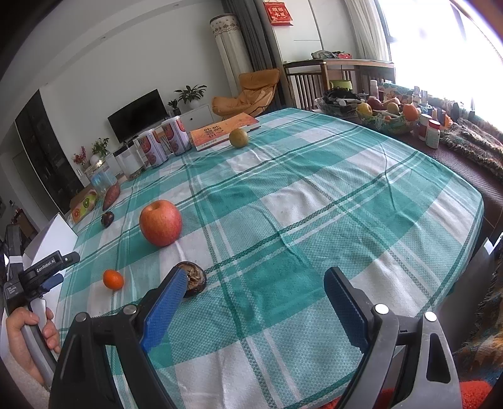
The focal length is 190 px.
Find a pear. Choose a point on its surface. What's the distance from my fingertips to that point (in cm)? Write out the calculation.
Where the fingertips would meet: pixel (256, 270), depth ≈ 12.9 cm
Pear: pixel (238, 137), depth ≈ 44.2 cm
Ahead = object depth − fingertip depth = 44.2 − 12.9 = 31.3 cm
Right of the fingertips ≈ -3.9 cm
Down from the fingertips ≈ -22.8 cm
Total distance = √(ahead² + right² + down²) = √(31.3² + (-3.9)² + (-22.8)²) = 38.9 cm
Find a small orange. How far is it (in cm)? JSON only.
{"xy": [113, 279], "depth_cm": 21.2}
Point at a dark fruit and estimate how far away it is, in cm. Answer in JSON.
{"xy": [194, 278], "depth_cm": 19.1}
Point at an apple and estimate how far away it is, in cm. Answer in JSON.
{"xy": [160, 222], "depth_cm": 24.5}
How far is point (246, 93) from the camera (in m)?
1.96
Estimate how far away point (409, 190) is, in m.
0.22
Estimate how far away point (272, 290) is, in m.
0.18
